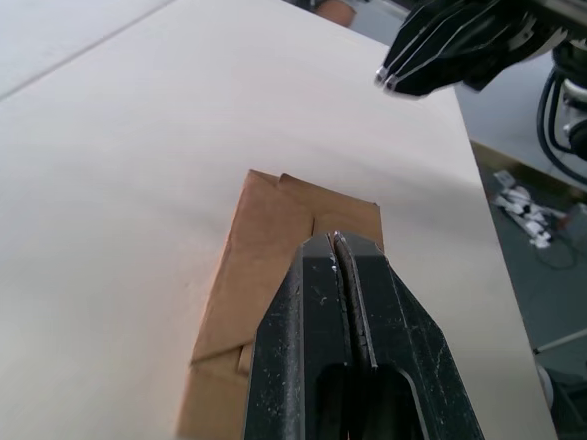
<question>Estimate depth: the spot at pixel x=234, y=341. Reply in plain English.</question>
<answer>Seen from the camera, the spot at pixel x=234, y=341 lies at a depth of 14.7 cm.</answer>
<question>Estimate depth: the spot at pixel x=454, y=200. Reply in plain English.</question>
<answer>Seen from the camera, the spot at pixel x=454, y=200 lies at a depth of 34.4 cm.</answer>
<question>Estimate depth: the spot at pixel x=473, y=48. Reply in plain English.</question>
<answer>Seen from the camera, the spot at pixel x=473, y=48 lies at a depth of 14.8 cm.</answer>
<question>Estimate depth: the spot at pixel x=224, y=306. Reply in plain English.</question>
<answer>Seen from the camera, the spot at pixel x=224, y=306 lies at a depth of 15.7 cm.</answer>
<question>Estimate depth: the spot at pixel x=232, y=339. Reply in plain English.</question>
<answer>Seen from the camera, the spot at pixel x=232, y=339 lies at a depth of 14.8 cm.</answer>
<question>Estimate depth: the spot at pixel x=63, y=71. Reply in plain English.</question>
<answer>Seen from the camera, the spot at pixel x=63, y=71 lies at a depth of 29.5 cm.</answer>
